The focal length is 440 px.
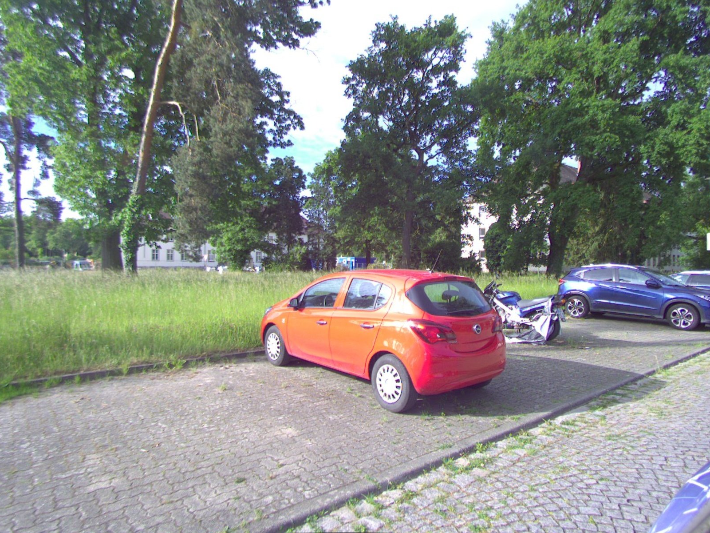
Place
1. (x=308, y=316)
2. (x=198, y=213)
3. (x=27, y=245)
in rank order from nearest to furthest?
(x=308, y=316) → (x=198, y=213) → (x=27, y=245)

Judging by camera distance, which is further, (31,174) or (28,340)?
(31,174)

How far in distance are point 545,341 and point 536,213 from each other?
83.7 feet

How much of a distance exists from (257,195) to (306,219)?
639 centimetres

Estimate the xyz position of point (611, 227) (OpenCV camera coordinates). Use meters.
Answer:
(27.20, -3.99, 47.25)

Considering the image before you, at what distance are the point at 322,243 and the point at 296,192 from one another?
24.9ft

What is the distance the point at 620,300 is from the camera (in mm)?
12421

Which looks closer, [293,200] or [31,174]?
[31,174]

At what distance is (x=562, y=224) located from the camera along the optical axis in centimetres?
3040

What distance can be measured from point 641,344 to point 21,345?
10538 millimetres

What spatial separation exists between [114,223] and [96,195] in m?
2.26

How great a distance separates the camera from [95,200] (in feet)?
86.8

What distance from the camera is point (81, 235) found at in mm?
25278

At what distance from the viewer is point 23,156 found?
38.0 metres

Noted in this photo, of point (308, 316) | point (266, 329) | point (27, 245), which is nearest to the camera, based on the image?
point (308, 316)

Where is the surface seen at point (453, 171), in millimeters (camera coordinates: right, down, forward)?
(6194, -5794, 27888)

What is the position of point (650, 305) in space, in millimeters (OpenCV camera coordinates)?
(7855, 1004, 11877)

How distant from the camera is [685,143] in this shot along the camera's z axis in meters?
27.1

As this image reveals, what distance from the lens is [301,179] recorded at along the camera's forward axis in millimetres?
56539

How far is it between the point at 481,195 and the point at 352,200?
8.65 metres

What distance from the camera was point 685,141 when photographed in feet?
89.0

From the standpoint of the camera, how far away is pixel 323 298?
6359mm
